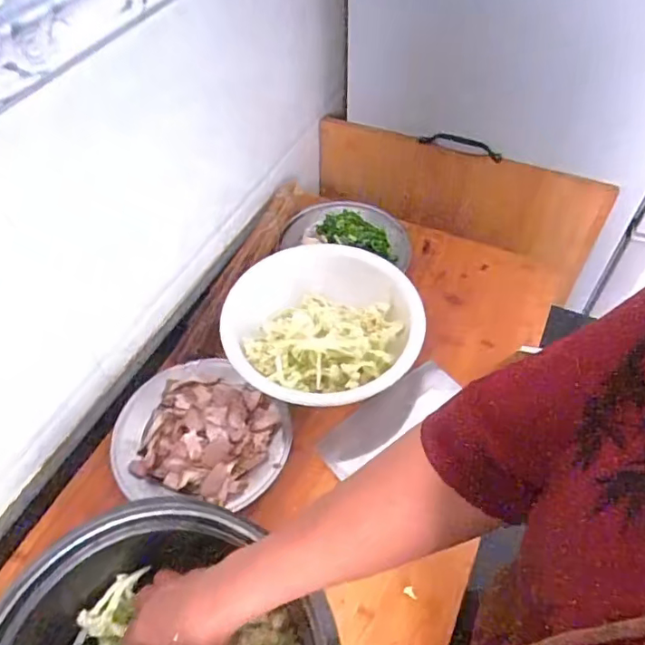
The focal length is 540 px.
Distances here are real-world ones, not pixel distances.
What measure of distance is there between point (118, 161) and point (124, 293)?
16.9 cm

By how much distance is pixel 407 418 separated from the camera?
0.69 metres

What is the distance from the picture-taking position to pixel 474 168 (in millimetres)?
910

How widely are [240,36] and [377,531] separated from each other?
0.74 meters

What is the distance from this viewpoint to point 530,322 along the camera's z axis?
76.1cm

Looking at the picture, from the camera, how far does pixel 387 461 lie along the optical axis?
1.171ft

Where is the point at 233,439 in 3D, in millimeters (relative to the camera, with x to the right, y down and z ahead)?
(-104, 137, 630)

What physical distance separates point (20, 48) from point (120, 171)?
0.23 m

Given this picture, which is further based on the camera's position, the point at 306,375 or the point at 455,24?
the point at 455,24

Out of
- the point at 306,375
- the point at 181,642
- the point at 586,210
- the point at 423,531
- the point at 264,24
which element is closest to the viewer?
the point at 423,531

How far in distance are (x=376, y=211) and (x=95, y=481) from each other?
586 mm

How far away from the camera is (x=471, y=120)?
1.05 m

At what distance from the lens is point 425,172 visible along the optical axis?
3.292 feet

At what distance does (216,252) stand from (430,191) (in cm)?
43.1

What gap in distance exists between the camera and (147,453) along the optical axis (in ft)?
2.06

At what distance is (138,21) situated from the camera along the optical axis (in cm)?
54.9

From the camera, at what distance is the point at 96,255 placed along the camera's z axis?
70.0 cm

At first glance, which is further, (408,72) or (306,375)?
(408,72)

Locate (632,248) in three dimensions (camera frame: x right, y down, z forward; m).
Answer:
(0.515, -0.123, 0.899)

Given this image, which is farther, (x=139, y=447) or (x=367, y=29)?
(x=367, y=29)

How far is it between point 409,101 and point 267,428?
744mm

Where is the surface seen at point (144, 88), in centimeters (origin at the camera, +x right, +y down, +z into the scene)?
(-21.0, -27.6, 63.8)

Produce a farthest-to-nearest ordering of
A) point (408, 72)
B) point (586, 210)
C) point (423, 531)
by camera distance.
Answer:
point (408, 72)
point (586, 210)
point (423, 531)
